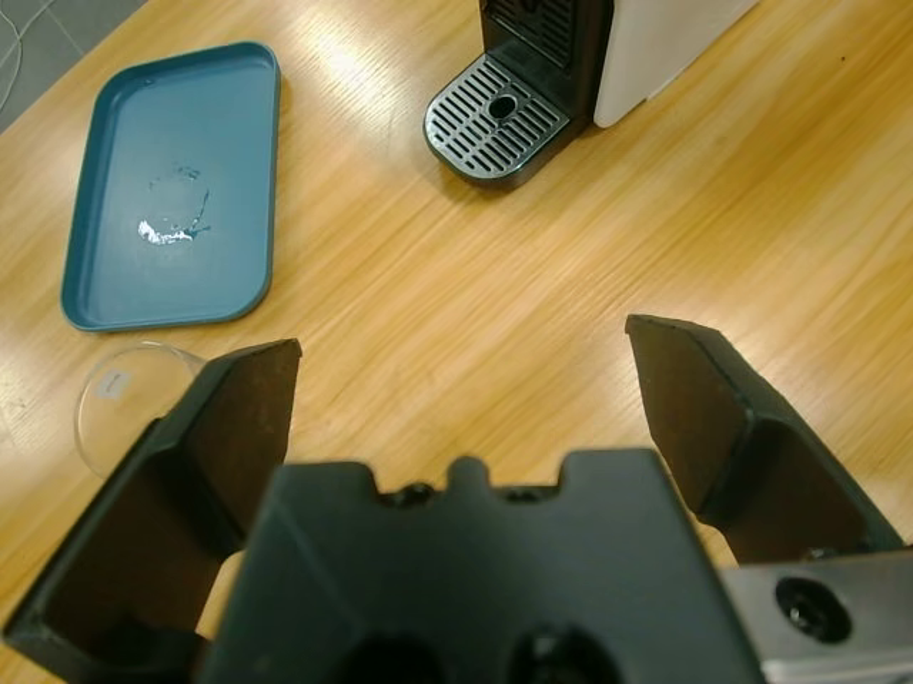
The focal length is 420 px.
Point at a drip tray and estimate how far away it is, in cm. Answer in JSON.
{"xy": [490, 124], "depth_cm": 28.3}
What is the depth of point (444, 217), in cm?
30.3
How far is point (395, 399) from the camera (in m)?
0.28
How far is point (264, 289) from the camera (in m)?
0.30
